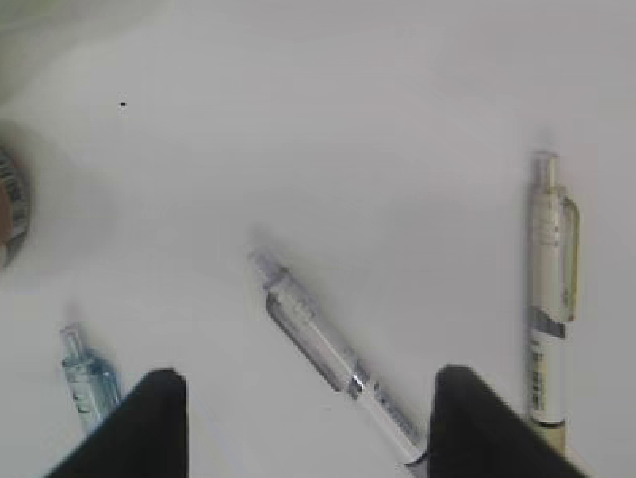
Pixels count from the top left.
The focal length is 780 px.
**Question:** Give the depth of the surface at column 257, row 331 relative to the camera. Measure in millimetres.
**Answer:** 281 millimetres or so.

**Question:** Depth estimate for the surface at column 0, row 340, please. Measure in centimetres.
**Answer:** It's 28.2 centimetres away.

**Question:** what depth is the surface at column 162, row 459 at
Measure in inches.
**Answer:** It's about 3.9 inches away.

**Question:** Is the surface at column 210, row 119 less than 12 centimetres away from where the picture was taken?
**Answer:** no

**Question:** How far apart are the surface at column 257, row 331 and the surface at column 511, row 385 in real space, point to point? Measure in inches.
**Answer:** Roughly 3.7 inches.

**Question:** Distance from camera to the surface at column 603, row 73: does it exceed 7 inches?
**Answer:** yes

